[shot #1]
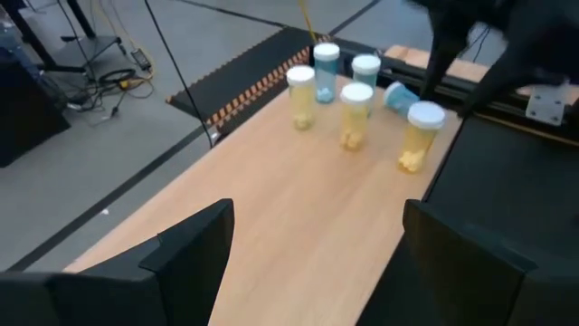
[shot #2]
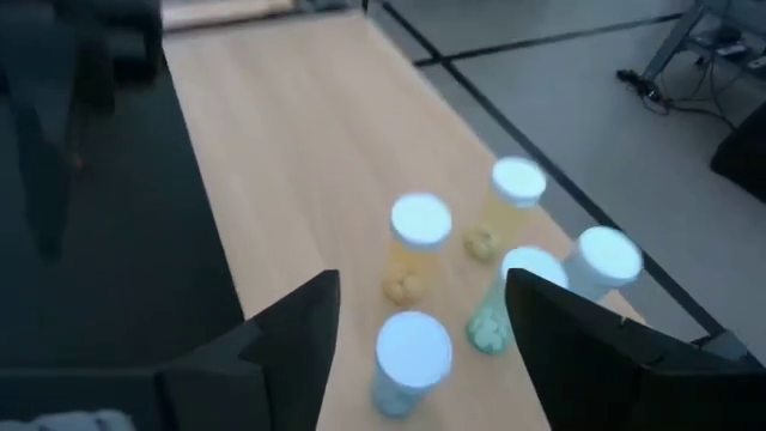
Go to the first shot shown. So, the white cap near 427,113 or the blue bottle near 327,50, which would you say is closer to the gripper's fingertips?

The white cap

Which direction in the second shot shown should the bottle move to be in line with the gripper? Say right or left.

Left

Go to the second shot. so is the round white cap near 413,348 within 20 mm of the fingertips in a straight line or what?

Nope

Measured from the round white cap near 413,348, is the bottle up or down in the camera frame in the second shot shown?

Up

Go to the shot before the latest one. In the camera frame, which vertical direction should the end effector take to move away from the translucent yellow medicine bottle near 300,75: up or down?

Down

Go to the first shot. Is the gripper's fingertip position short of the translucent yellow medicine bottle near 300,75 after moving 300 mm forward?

Nope

